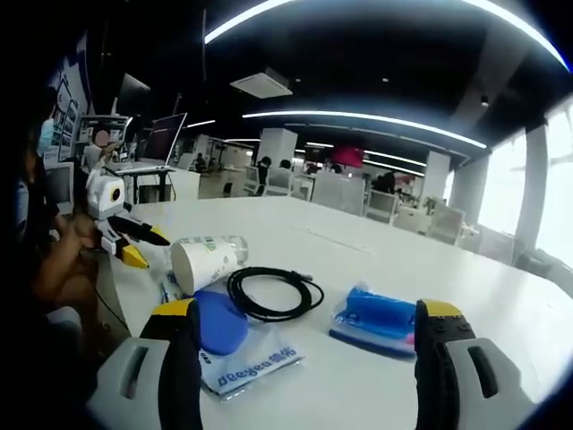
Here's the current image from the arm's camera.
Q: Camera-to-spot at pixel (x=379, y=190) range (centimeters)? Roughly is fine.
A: 279 cm
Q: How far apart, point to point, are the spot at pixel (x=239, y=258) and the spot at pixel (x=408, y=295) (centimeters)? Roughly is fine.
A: 35 cm
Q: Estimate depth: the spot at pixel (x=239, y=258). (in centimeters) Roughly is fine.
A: 32 cm
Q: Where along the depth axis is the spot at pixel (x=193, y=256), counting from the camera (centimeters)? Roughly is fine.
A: 20 cm
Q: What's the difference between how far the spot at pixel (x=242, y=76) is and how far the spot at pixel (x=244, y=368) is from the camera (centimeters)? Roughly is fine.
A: 254 cm
